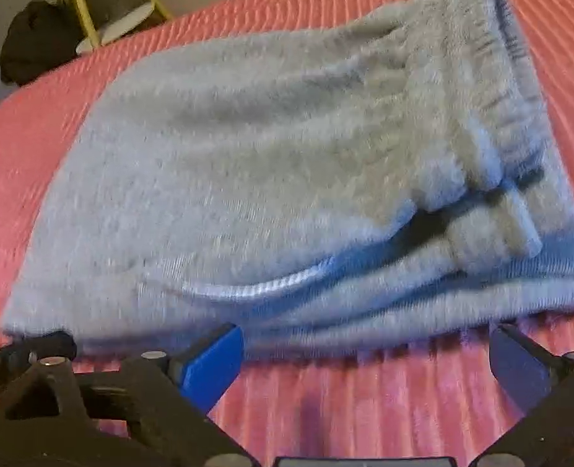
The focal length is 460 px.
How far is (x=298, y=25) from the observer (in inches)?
17.92

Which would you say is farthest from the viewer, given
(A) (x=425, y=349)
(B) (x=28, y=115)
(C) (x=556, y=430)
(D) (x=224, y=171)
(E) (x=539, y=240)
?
(B) (x=28, y=115)

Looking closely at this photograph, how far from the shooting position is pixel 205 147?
0.275m

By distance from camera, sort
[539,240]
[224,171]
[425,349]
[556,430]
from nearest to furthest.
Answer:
[556,430] → [539,240] → [425,349] → [224,171]

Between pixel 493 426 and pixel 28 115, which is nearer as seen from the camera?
pixel 493 426

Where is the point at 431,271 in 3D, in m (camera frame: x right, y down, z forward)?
(0.056, 0.015, 0.175)

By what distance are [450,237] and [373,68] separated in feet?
0.359

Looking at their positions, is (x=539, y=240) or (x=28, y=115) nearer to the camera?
(x=539, y=240)

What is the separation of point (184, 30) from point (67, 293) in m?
0.456

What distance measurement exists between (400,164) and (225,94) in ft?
0.466

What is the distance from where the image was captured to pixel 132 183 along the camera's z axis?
11.04 inches

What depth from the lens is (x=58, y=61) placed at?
176.9cm

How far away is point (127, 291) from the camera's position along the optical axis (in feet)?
0.680

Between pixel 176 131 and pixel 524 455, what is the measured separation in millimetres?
289

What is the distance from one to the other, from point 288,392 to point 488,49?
0.181 meters

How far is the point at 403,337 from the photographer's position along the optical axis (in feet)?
0.621

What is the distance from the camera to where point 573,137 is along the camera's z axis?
0.740 ft

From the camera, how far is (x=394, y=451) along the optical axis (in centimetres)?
17.4

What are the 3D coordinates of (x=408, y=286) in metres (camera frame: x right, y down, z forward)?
(0.048, 0.021, 0.179)

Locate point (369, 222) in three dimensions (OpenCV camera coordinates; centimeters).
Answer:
(3.1, -0.4, 17.6)

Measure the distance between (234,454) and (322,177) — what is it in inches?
6.44

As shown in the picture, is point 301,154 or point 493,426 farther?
point 301,154

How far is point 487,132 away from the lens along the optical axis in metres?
0.152
